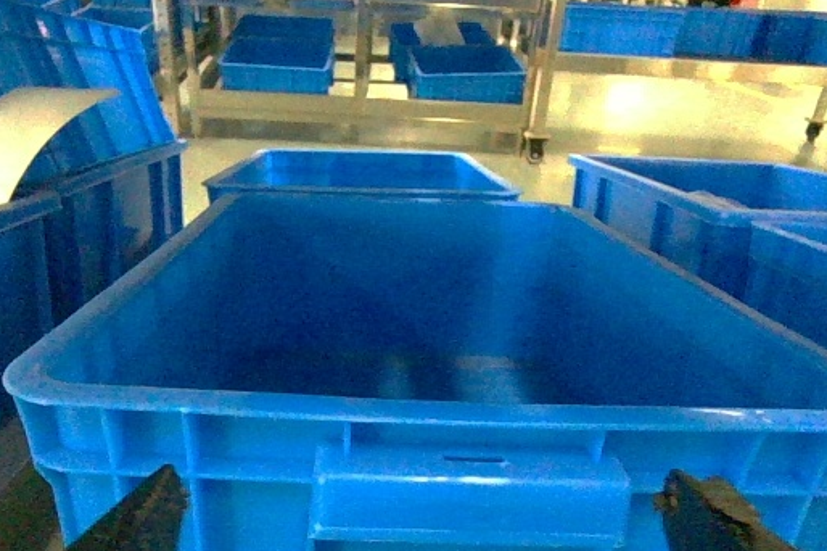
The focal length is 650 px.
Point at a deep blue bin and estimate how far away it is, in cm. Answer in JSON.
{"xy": [295, 171], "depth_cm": 103.0}
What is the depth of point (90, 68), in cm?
73.9
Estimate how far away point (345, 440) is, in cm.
20.8
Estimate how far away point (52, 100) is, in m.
0.552
